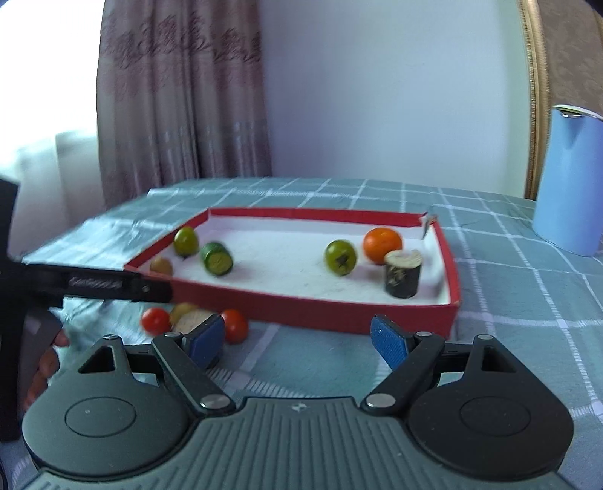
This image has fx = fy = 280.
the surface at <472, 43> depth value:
69 centimetres
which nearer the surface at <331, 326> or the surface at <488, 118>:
the surface at <331, 326>
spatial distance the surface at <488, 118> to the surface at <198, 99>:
118 centimetres
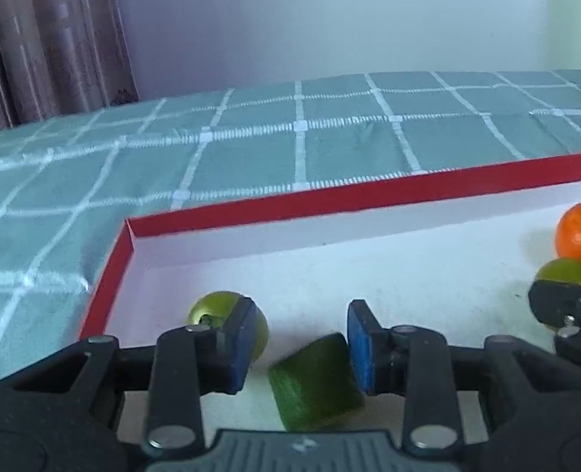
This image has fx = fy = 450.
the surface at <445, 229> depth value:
26 centimetres
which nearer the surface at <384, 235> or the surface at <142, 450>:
the surface at <142, 450>
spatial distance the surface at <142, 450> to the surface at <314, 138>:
36 centimetres
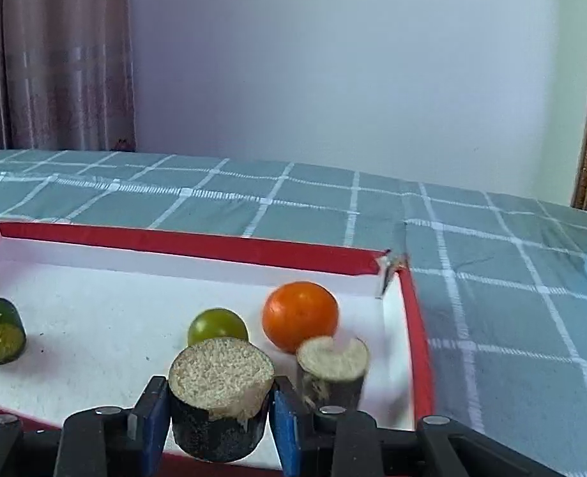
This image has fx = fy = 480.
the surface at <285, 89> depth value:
119 centimetres
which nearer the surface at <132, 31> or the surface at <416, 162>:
the surface at <416, 162>
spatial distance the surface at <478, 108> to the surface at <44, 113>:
105 centimetres
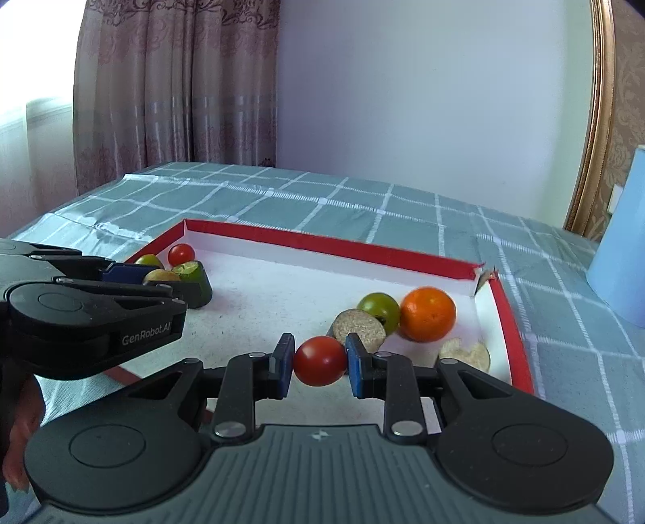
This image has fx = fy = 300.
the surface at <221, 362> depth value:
19 centimetres
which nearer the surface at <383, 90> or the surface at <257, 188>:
the surface at <257, 188>
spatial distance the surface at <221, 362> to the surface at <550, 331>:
30 centimetres
